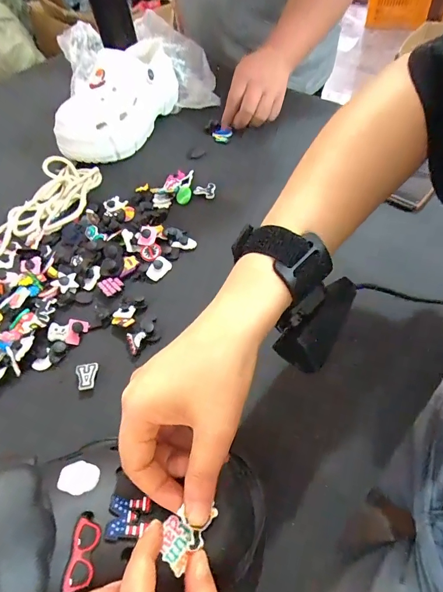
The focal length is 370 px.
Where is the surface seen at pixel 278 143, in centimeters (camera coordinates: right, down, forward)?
(9.5, -25.3, 60.9)

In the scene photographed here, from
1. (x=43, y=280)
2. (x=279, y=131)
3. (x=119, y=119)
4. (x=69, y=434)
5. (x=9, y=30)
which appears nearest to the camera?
(x=69, y=434)

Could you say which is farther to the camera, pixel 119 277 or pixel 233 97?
pixel 233 97

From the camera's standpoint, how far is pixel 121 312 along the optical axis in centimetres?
38.9

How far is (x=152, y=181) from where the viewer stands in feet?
1.810

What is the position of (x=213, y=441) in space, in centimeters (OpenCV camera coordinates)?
(-0.5, 7.8, 19.6)

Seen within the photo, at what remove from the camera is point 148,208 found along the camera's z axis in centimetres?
49.4

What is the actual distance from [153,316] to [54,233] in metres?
0.198

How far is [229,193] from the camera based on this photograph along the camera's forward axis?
1.669 feet

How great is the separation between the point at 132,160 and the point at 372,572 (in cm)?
63.5

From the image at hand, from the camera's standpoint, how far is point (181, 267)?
0.434 metres

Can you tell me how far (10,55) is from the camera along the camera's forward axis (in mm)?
1797

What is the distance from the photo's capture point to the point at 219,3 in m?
0.805

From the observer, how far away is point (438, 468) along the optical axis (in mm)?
414

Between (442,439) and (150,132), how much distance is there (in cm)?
60.2

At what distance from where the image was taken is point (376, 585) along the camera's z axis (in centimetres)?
41.0

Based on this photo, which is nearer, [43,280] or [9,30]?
[43,280]

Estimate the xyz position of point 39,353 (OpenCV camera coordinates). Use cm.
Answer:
(-18.7, 5.9, 37.6)

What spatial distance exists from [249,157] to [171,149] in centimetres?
13.0

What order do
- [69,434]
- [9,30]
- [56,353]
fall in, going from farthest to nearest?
1. [9,30]
2. [56,353]
3. [69,434]

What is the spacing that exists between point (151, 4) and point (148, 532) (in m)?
2.757

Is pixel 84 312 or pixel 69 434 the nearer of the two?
pixel 69 434

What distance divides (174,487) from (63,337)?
0.225 m
